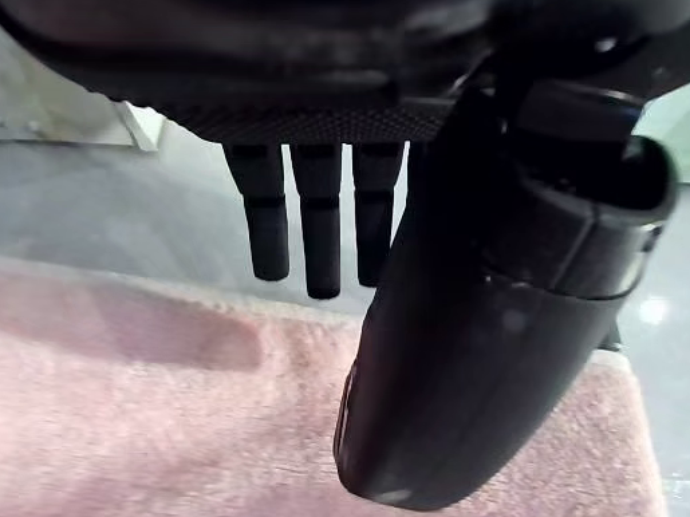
The real-world distance between pixel (626,512) and pixel (38,213) is approximately 11 in.
The range from the camera to pixel (38,213) is 9 in.
From the lens, pixel (211,18) is about 2 in away.
In camera coordinates, pixel (241,399) has a depth of 5 in.
